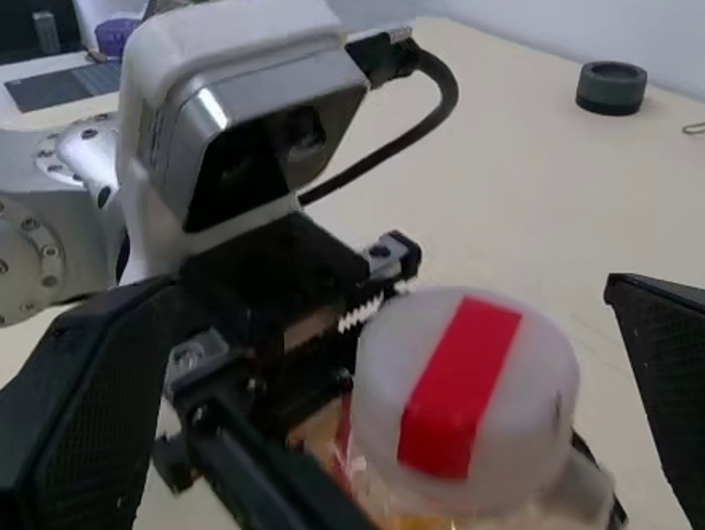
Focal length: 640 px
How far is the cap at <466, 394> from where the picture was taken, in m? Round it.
0.11 m.
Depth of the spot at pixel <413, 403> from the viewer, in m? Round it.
0.11 m.
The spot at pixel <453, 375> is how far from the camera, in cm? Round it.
11 cm.
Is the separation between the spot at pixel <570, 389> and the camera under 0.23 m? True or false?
True.
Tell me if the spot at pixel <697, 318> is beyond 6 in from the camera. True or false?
False.
